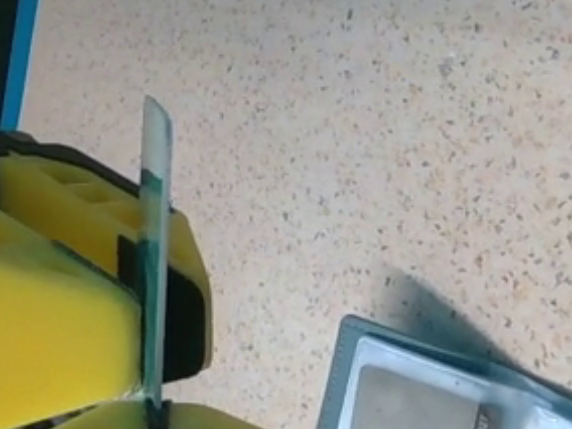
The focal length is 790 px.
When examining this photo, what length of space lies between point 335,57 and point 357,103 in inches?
1.09

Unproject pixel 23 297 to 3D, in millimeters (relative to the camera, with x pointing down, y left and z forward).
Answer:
(12, 38, 111)

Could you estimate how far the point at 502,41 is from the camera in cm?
31.6

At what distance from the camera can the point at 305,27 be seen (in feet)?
1.313

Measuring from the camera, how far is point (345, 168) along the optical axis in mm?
378

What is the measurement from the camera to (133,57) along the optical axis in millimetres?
531

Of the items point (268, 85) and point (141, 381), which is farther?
point (268, 85)

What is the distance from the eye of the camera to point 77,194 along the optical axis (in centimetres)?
15.2

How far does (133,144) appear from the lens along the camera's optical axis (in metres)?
0.528

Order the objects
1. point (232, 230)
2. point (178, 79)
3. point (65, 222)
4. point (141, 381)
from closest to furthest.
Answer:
point (141, 381) < point (65, 222) < point (232, 230) < point (178, 79)

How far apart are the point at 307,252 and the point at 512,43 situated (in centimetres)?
14.0

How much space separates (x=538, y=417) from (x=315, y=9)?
8.30 inches

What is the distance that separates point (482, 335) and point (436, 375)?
0.95 inches

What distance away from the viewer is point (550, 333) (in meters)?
0.302

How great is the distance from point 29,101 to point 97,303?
1.990 ft

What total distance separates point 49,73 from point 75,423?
0.606 m

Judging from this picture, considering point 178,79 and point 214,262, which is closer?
point 214,262

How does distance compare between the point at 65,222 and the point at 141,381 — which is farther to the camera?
the point at 65,222

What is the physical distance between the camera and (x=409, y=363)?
1.061 feet

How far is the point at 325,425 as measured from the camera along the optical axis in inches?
13.60

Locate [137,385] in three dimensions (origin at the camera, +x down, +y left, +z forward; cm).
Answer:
(2.5, 2.2, 11.6)

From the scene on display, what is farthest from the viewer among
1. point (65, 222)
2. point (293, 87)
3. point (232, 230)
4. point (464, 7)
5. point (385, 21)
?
point (232, 230)

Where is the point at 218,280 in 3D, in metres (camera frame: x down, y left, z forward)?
(0.037, 0.039, 0.452)
